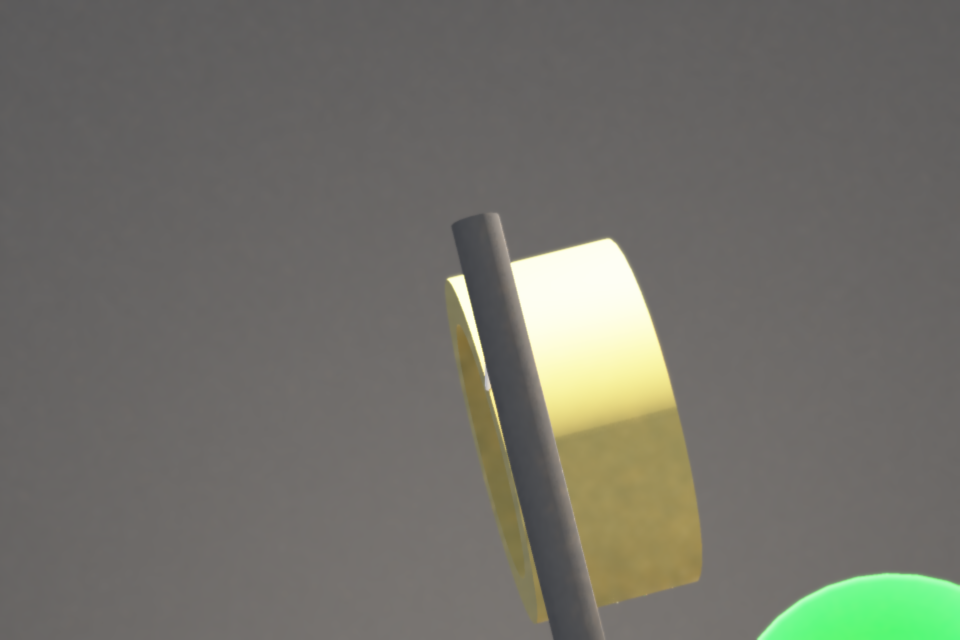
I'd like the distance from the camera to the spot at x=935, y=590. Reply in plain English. Somewhere near 1.04 meters.
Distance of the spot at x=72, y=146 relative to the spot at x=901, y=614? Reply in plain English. Straight line: 0.95 meters.
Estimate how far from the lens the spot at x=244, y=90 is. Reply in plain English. The camera is 1.85 meters from the spot at x=244, y=90.
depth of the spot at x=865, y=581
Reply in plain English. 1.04 meters, roughly.
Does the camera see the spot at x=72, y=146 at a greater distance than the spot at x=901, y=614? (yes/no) yes
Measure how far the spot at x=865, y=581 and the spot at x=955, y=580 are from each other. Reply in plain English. Somewhere around 0.67 meters.
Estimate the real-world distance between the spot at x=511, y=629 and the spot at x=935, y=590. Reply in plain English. My estimate is 0.67 meters.
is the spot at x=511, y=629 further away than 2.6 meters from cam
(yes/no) no
